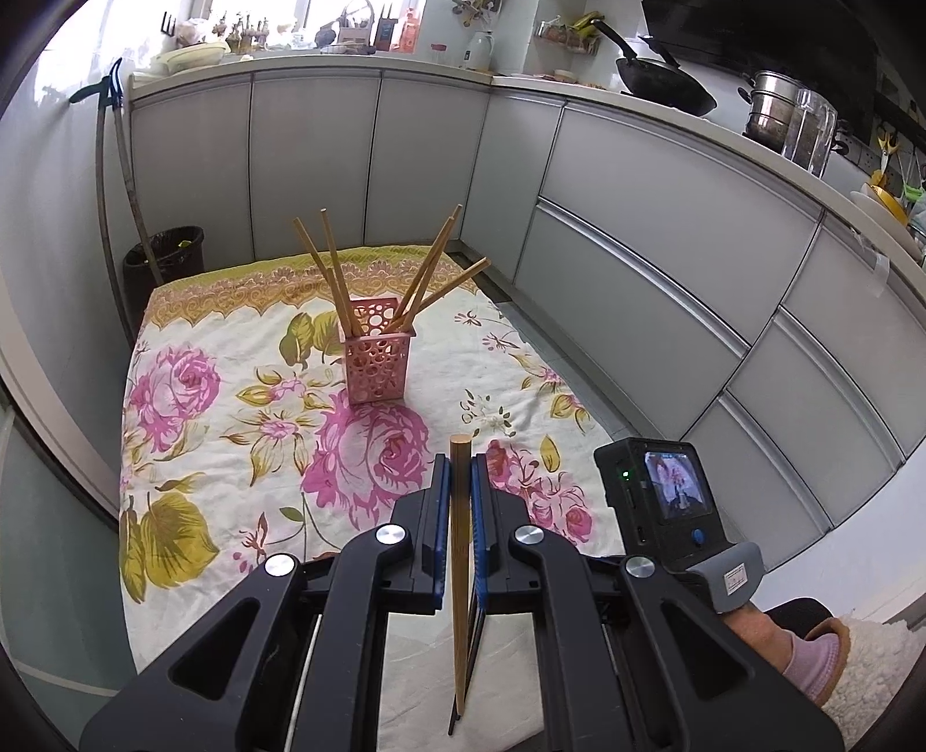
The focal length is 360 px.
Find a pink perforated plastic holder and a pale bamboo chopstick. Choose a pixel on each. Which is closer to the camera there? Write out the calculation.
Pink perforated plastic holder: pixel (374, 358), depth ≈ 37.0 cm
Pale bamboo chopstick: pixel (461, 450), depth ≈ 12.2 cm
Compare the depths: 12.2 < 37.0
Closer: pale bamboo chopstick
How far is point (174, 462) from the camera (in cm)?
28.8
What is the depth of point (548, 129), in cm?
84.3
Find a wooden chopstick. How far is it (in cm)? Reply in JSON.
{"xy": [435, 251], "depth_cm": 30.5}
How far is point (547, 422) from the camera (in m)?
0.440
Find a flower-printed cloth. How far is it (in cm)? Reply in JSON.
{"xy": [249, 455], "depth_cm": 32.5}
